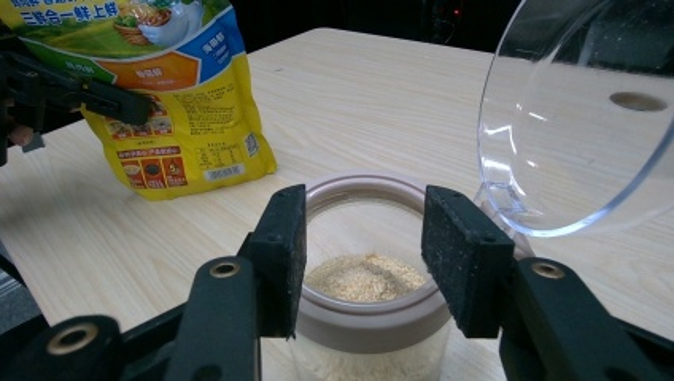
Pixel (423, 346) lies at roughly 4.8 inches from the camera.
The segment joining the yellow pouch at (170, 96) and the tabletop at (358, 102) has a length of 9.1 inches.
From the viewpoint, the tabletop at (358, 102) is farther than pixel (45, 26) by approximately 8.1 inches.
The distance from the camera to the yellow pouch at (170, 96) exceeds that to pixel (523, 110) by 5.1 inches.
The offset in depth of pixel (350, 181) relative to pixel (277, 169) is -6.8 inches.
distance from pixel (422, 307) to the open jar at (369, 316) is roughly 0.6 inches
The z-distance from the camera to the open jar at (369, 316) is 4.2 inches.
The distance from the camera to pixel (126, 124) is 10.7 inches.
